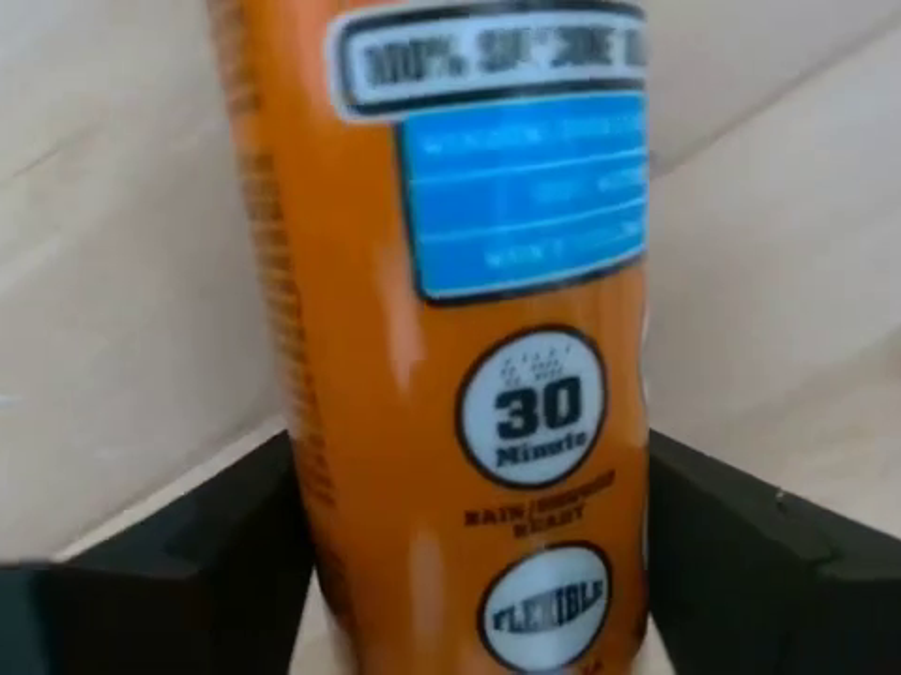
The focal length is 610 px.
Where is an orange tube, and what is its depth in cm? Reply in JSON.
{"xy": [440, 128], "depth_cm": 5.9}
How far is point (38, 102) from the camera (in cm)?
10.1
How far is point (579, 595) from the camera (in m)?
0.074
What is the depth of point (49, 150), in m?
0.103
